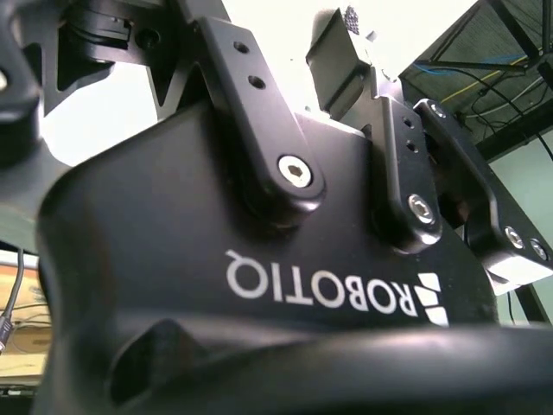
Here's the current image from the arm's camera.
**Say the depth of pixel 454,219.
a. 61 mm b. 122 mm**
b.

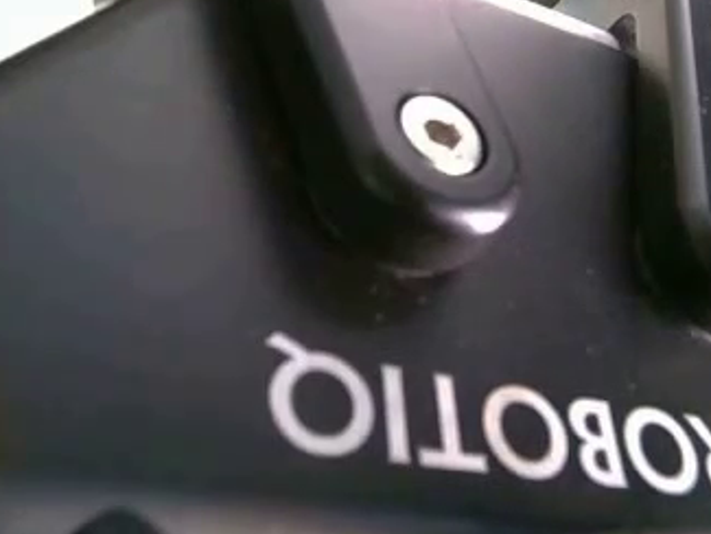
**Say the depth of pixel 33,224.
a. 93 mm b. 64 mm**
b.

